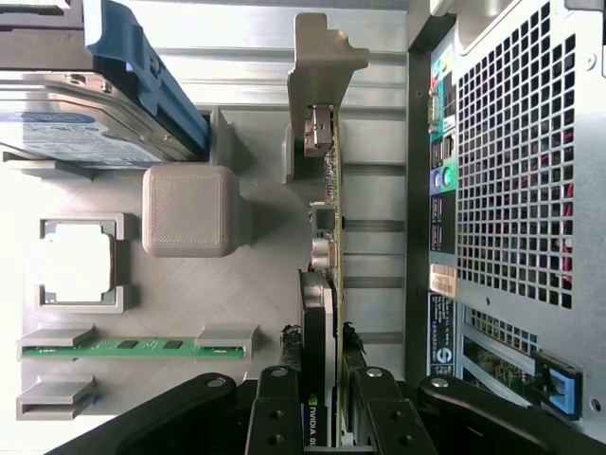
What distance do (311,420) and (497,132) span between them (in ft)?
0.484

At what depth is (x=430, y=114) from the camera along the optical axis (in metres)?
0.239

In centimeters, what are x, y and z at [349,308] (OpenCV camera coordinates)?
(3.4, 5.4, 26.4)

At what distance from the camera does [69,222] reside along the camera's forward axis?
24.1cm

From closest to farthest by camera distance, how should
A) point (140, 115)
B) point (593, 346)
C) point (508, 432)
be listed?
point (508, 432), point (593, 346), point (140, 115)

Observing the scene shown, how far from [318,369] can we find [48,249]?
0.200 meters

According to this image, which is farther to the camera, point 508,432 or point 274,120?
point 274,120

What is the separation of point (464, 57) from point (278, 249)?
161 millimetres

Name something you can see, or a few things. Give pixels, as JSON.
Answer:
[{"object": "gpu", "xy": [326, 194]}]

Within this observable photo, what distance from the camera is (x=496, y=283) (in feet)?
0.554

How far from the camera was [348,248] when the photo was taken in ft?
0.868

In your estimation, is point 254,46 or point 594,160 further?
point 254,46

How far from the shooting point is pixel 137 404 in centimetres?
25.4

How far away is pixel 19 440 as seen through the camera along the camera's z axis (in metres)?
0.261

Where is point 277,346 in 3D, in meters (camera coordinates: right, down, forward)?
(-0.017, 0.079, 0.257)

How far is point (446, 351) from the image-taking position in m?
0.248

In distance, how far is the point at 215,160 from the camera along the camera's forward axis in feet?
0.712

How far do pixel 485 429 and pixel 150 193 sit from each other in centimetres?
11.2
